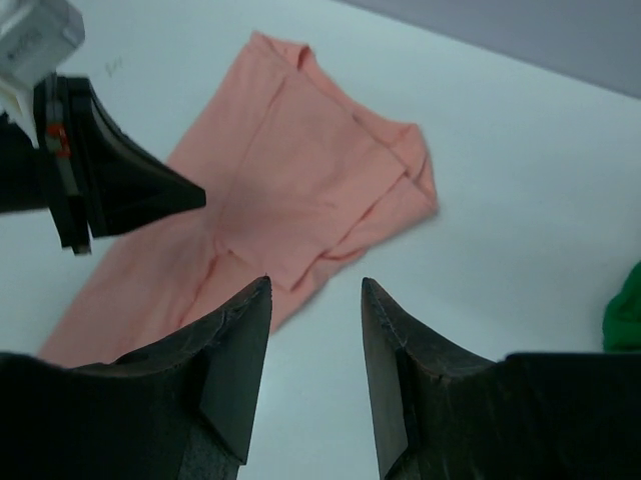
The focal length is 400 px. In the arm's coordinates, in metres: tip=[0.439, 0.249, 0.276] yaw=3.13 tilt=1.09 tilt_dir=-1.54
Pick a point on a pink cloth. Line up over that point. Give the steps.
Pink cloth: pixel (312, 179)
Where the gripper would land: (346, 309)
Gap right in the picture: about -0.034 m
Gap up in the picture: about 0.133 m
Picture right, in the arm's axes = (cos(yaw), sin(yaw)) = (cos(3.13), sin(3.13)) = (-1.000, 0.012)
Picture up, in the arm's axes = (-sin(yaw), cos(yaw)) = (-0.012, -1.000)
Move = gap right * picture right + gap up * picture up = -0.034 * (-1.000, 0.012) + 0.133 * (-0.012, -1.000) = (0.032, -0.133) m
Goal = tip + move = (0.439, 0.249) + (0.032, -0.133) = (0.471, 0.116) m
Distance to move = sqrt(0.032^2 + (-0.133)^2) = 0.137 m
Lined up before the move (within 0.02 m)? 0.137 >= 0.02, so no
